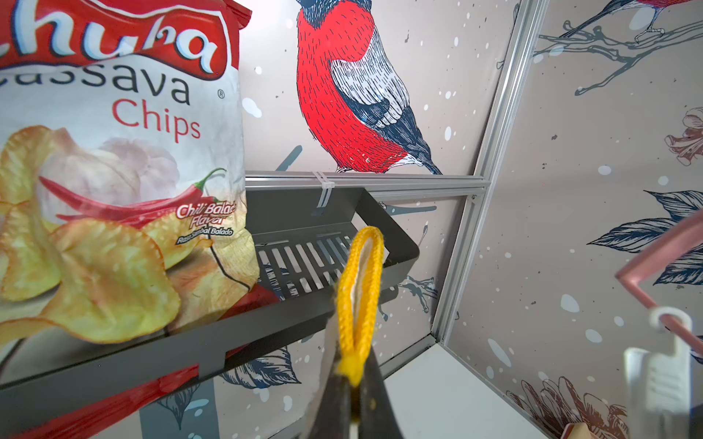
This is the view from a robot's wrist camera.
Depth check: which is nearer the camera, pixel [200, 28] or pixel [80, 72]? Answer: Pixel [80, 72]
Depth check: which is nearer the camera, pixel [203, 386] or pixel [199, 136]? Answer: Pixel [199, 136]
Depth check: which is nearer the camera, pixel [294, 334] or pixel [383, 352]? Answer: Pixel [294, 334]
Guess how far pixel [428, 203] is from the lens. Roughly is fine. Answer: Approximately 566 mm
